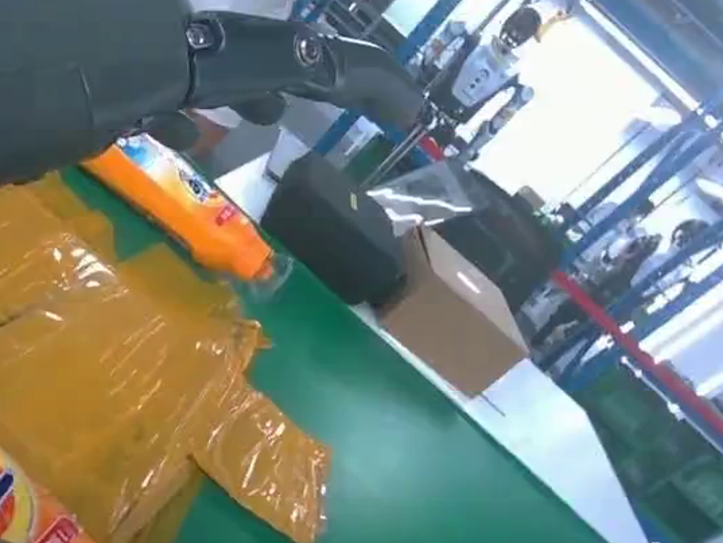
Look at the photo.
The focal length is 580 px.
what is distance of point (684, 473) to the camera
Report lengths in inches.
116.2 inches
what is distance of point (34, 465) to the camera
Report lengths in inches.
12.2 inches
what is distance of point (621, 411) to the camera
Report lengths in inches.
116.5 inches
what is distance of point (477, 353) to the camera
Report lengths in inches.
36.0 inches
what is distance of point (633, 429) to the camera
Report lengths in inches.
116.6 inches
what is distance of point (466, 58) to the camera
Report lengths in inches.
128.5 inches
